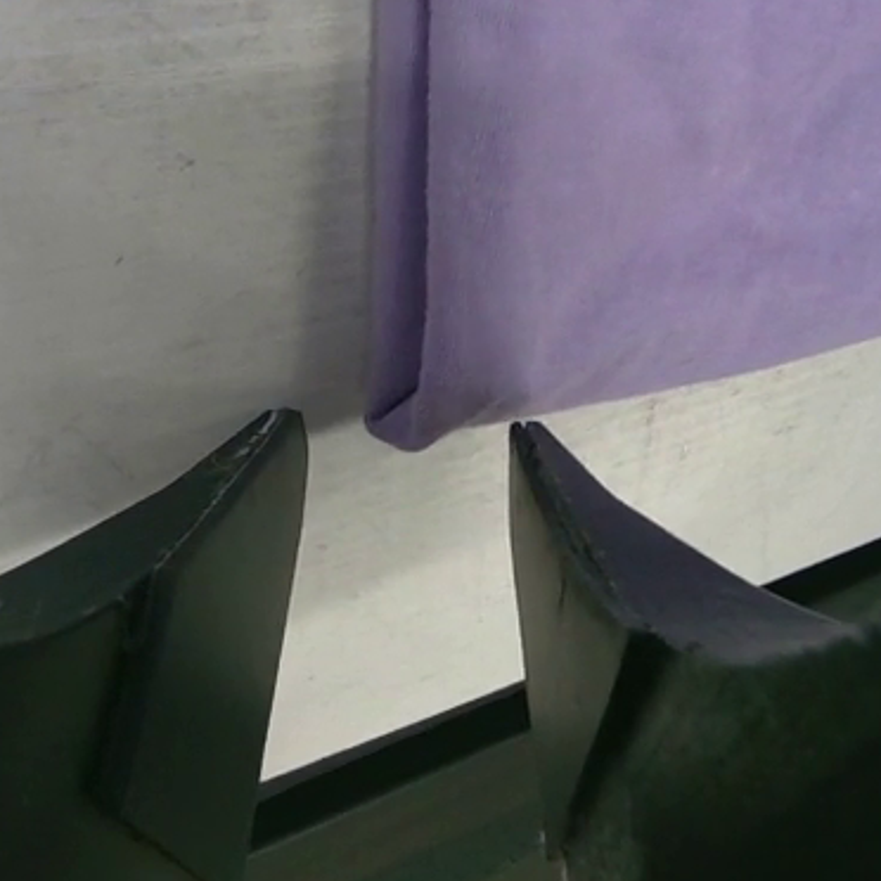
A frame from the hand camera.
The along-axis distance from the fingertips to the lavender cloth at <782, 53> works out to 48 millimeters.
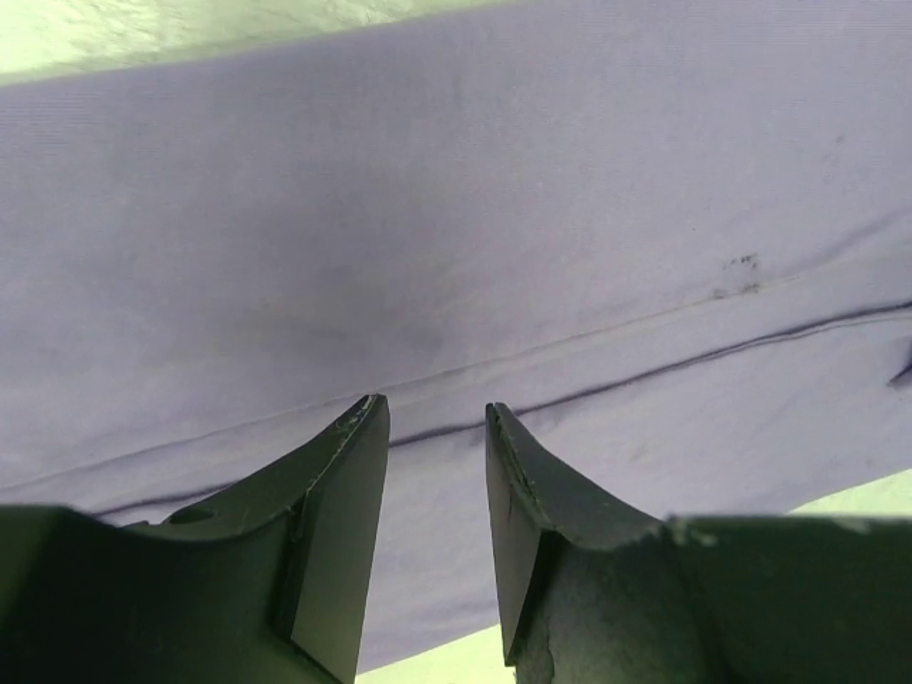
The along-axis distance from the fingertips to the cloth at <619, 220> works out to 63 millimeters.
